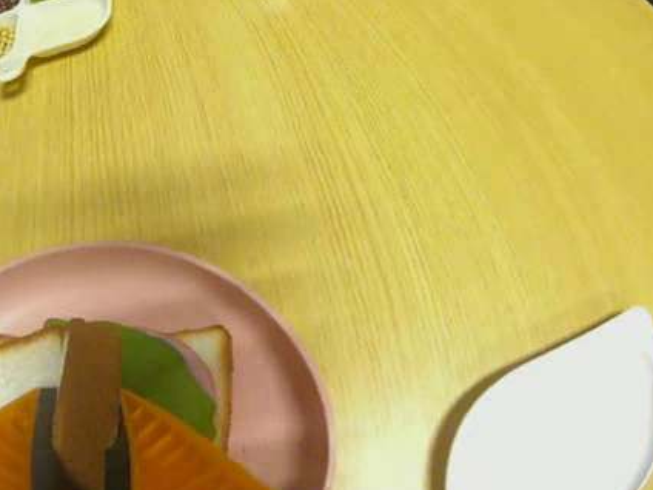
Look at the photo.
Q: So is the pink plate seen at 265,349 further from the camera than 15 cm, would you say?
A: yes
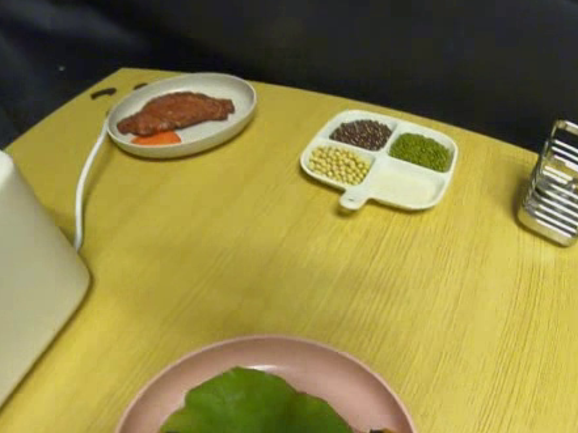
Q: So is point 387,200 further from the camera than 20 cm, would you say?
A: yes
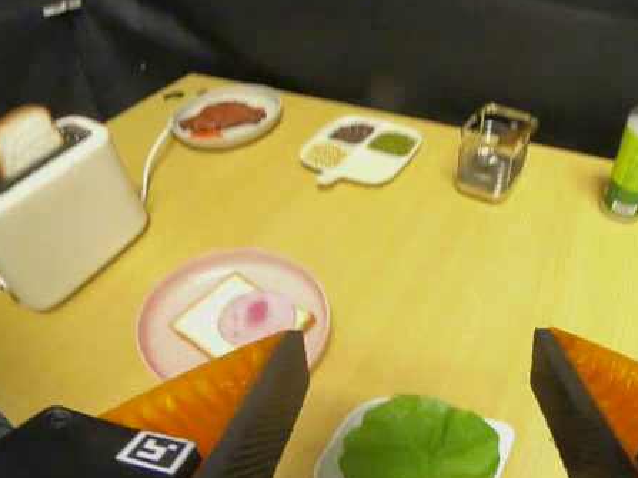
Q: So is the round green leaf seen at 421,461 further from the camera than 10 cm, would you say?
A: yes
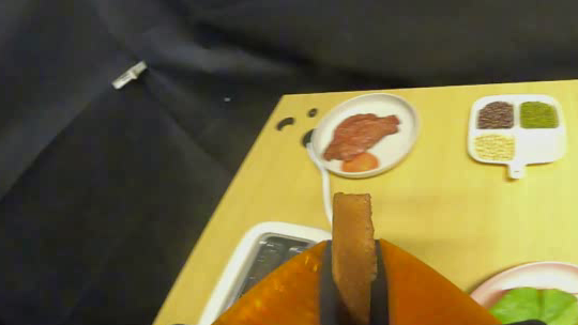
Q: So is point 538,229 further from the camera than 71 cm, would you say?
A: no
